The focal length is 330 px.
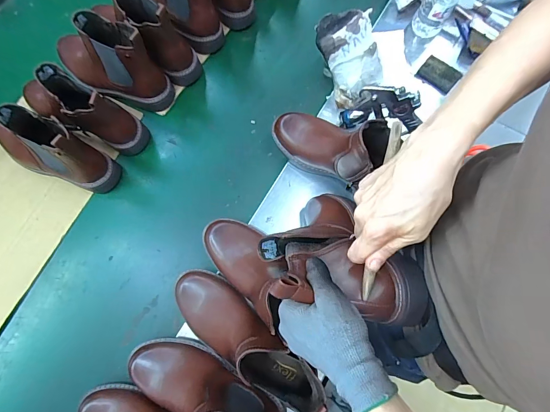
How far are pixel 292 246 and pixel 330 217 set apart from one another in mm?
103

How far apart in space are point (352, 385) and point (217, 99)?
1.862ft

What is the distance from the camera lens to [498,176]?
0.27 m

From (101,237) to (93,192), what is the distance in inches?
3.50

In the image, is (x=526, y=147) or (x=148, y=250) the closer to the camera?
(x=526, y=147)

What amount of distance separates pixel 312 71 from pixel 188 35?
258 millimetres

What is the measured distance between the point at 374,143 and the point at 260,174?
224 mm

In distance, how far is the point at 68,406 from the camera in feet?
1.72

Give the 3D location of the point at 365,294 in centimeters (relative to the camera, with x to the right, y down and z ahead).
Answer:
(8.7, 8.5, 31.3)

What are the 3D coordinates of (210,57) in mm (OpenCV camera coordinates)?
(-136, -310, 685)

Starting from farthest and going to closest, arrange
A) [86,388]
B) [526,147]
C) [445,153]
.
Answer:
[86,388]
[445,153]
[526,147]

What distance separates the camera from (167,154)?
63.5cm

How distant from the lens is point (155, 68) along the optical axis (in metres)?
0.56

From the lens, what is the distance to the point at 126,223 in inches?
23.49

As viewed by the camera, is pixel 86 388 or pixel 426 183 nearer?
pixel 426 183

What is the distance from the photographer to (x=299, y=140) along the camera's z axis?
0.54m

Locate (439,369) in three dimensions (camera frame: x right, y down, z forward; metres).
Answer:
(0.175, 0.174, 0.346)

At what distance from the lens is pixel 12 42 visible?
76.0 cm

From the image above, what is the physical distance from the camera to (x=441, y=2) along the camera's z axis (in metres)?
0.58

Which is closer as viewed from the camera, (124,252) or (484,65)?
(484,65)

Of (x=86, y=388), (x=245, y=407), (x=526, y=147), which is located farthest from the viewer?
(x=86, y=388)

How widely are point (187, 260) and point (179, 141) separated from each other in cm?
23.5

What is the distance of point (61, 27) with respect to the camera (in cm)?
77.4
